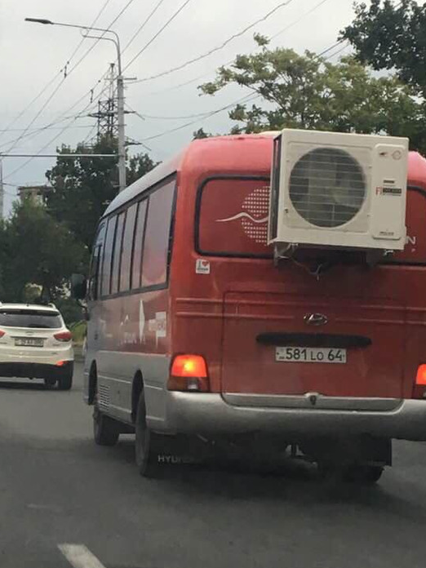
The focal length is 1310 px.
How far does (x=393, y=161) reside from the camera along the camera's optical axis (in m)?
9.81

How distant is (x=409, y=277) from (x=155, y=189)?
2.47m

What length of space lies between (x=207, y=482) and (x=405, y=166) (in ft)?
10.7

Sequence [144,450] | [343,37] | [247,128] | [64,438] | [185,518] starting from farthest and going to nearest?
[247,128]
[343,37]
[64,438]
[144,450]
[185,518]

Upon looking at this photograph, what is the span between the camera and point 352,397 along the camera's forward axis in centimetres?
1017

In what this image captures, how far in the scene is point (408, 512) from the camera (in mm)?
9731

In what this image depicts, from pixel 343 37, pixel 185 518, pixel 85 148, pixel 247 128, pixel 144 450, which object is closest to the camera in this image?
pixel 185 518

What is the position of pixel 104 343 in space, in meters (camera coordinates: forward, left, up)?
(14.09, 1.17, -0.63)

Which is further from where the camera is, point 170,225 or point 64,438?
point 64,438

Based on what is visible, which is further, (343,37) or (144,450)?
(343,37)

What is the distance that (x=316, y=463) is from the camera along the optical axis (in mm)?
12555

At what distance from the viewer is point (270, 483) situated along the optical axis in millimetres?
11293

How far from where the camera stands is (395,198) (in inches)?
386

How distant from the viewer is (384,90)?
143ft

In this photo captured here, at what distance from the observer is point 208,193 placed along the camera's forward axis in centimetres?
1027

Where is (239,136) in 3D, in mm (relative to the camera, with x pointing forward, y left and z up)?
(10637, -215, 1196)

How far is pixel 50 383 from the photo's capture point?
28.3 metres

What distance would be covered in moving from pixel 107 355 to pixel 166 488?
10.6ft

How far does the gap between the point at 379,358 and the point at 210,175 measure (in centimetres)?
195

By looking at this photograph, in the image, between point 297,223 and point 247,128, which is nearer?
point 297,223

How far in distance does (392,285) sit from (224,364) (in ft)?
4.87

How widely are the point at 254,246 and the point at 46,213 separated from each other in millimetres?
52873

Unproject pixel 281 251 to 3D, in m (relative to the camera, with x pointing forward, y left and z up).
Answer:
(10.03, -0.52, 0.25)
